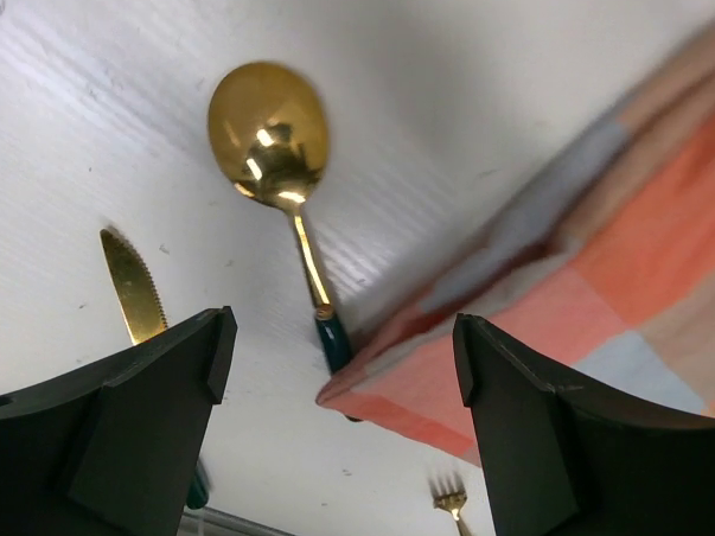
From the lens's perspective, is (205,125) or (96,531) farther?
(205,125)

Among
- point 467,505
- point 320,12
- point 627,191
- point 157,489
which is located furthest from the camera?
point 467,505

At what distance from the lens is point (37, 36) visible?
0.140m

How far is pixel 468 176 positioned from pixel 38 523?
0.532 feet

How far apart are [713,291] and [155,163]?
25.6 centimetres

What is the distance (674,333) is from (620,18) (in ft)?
0.538

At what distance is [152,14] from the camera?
0.140m

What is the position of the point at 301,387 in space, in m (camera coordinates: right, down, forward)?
(-0.029, 0.062, 0.244)

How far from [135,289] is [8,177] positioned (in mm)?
60

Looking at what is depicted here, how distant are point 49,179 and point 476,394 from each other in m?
0.163

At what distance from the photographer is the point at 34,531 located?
0.069 m

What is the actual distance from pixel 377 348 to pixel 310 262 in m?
0.049

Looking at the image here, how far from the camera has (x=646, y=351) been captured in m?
0.244

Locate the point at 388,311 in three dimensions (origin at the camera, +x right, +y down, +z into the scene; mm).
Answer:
(14, 20, 218)

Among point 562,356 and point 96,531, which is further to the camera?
point 562,356

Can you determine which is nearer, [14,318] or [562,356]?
[14,318]

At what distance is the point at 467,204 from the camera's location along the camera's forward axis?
18.8 centimetres

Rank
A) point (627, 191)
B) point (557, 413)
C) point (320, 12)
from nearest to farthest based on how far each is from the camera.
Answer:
point (557, 413) → point (320, 12) → point (627, 191)

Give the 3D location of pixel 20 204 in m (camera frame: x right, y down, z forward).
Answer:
(-0.124, -0.023, 0.171)

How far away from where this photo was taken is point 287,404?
0.824 ft

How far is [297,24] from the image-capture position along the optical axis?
0.145 meters

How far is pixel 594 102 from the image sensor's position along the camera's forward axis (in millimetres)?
168

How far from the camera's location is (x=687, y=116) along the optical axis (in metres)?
0.161
